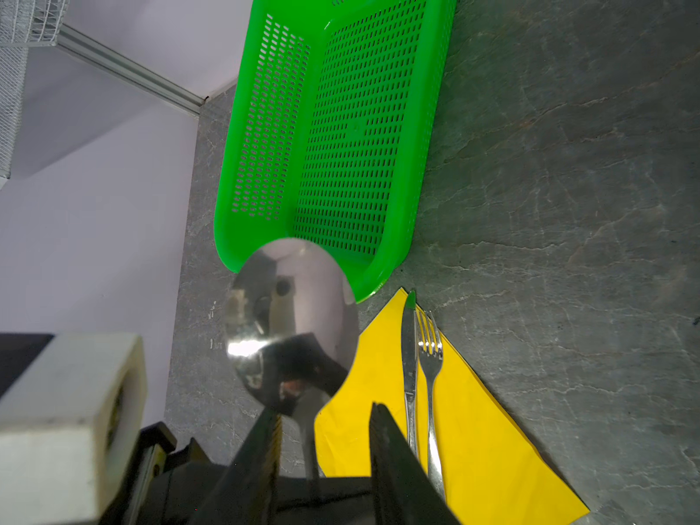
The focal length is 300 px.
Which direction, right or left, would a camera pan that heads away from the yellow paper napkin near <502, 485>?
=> left
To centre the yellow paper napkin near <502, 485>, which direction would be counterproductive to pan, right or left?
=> left
